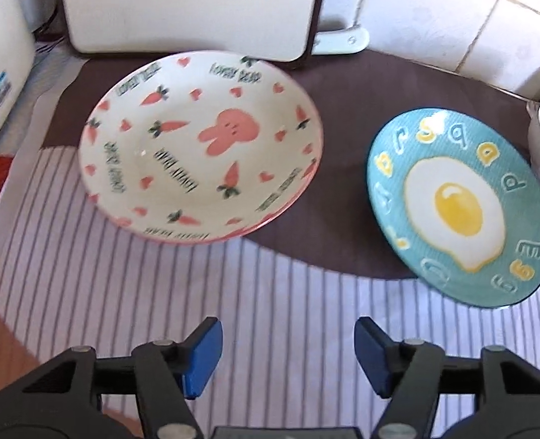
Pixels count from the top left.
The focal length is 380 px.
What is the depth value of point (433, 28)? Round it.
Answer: Around 15 in
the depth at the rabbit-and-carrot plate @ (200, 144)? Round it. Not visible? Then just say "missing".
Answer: Around 14 in
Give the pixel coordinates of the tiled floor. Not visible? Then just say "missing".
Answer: missing
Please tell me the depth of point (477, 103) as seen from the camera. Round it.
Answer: Around 16 in
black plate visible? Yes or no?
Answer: No
